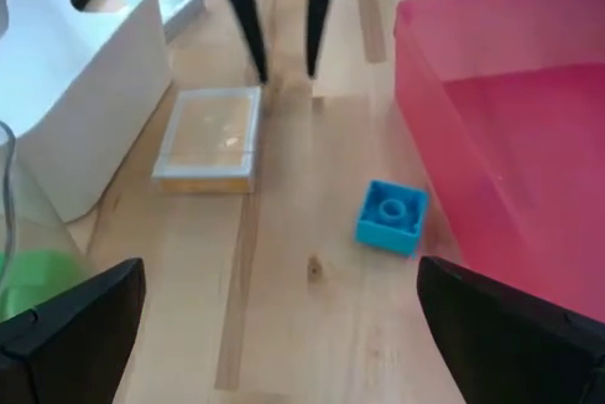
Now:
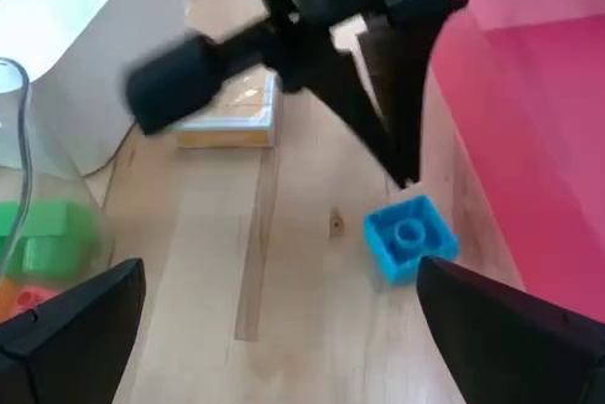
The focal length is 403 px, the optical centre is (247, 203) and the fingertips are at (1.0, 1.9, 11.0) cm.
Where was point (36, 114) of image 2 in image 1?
[21, 164]
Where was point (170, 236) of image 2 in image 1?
[152, 283]
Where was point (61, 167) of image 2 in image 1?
[44, 215]
